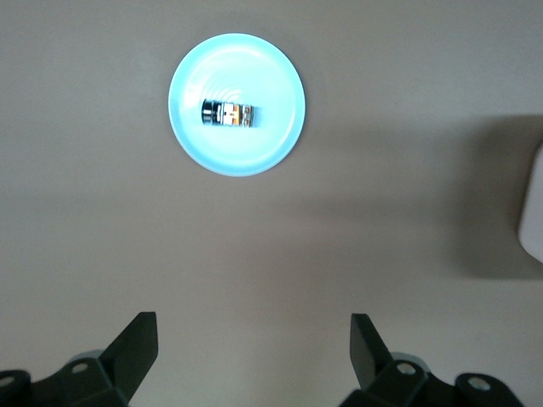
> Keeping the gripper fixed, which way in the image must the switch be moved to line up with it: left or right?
right
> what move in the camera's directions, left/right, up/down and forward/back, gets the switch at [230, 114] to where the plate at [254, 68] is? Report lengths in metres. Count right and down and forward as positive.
[+0.031, -0.067, +0.016]
